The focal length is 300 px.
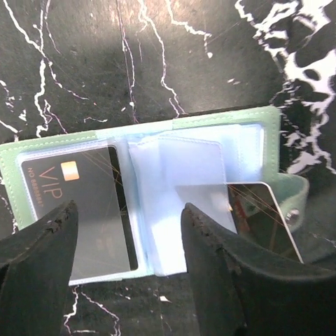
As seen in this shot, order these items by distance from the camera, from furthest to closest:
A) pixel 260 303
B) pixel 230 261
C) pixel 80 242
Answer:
pixel 80 242 > pixel 230 261 > pixel 260 303

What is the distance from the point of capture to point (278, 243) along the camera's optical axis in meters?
0.14

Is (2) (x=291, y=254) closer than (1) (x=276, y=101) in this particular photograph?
Yes

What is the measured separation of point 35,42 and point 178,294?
0.19m

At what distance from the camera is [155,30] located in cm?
15.3

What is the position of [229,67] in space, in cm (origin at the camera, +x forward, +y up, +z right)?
(16.4, 5.3, 3.2)

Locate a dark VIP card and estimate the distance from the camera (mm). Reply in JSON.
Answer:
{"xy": [96, 204], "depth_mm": 176}

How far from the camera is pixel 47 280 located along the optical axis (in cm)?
9.3

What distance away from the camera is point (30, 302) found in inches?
3.06

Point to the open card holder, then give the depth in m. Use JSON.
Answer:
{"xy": [179, 176], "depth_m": 0.176}

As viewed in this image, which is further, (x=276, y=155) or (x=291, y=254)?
(x=276, y=155)

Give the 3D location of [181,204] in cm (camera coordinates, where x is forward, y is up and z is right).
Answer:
(18.3, -2.1, 0.8)

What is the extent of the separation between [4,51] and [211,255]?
14.2cm

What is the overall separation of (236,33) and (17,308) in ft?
0.50

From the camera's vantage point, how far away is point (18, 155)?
16.4cm

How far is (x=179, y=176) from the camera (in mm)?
177

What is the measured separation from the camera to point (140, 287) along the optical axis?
0.697ft

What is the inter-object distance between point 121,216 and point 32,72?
95 millimetres

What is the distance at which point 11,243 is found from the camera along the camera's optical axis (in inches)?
3.34
